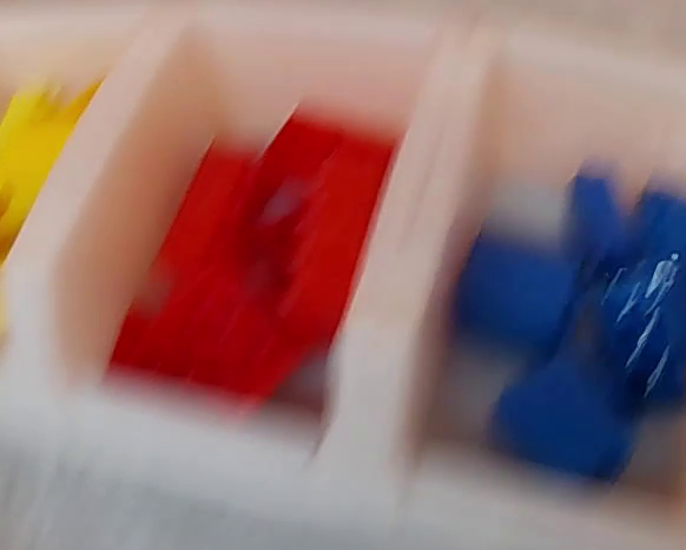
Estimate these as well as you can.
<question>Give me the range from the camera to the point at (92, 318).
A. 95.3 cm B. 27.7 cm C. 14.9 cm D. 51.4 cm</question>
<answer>B</answer>
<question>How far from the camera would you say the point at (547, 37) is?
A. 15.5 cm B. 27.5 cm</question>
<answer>B</answer>
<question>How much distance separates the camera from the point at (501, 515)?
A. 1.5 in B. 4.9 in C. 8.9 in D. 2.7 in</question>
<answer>C</answer>
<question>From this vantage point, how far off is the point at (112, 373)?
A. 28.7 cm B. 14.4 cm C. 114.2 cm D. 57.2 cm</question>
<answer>A</answer>
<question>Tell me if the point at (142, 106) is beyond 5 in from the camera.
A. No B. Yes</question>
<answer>B</answer>
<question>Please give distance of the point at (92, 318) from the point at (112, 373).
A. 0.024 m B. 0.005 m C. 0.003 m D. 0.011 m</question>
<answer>A</answer>
